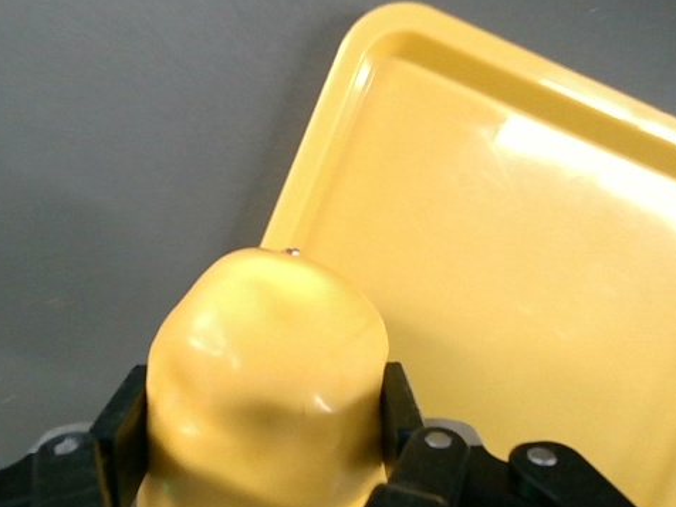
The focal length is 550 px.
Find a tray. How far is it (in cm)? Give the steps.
Location: (547, 235)
Endpoints: (476, 428), (627, 96)
Apparent size = sqrt((627 - 476)**2 + (428 - 96)**2) = 365 px
Physical size ~ 21.0 cm
Distance from the camera = focal length * physical size / apparent size = 550 * 21.0 / 365 = 31.6 cm
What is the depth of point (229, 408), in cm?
13.7
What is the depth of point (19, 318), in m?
0.315
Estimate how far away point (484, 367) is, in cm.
33.0
